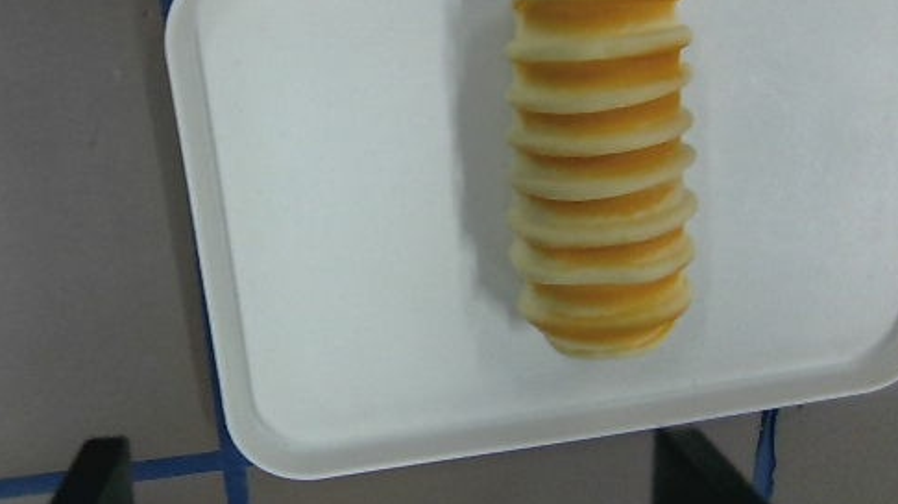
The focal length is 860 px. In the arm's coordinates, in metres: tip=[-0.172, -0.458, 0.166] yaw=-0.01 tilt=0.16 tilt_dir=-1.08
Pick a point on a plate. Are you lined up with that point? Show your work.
Plate: at (339, 67)
Where the gripper would land: (318, 178)
Offset right in the image ≈ 0.009 m
Offset up in the image ≈ 0.043 m
Image right, in the arm's axes = (cos(yaw), sin(yaw)) = (cos(-0.01), sin(-0.01)) = (1.000, -0.010)
Image up, in the arm's axes = (-sin(yaw), cos(yaw)) = (0.010, 1.000)
Move = offset right · image right + offset up · image up = 0.009 · (1.000, -0.010) + 0.043 · (0.010, 1.000) = (0.009, 0.043) m
Goal = tip + move = (-0.172, -0.458) + (0.009, 0.043) = (-0.163, -0.415) m
Distance to move = √(0.009² + 0.043²) = 0.044 m
Lined up (within 0.02 m)? 0.044 ≥ 0.02, so no
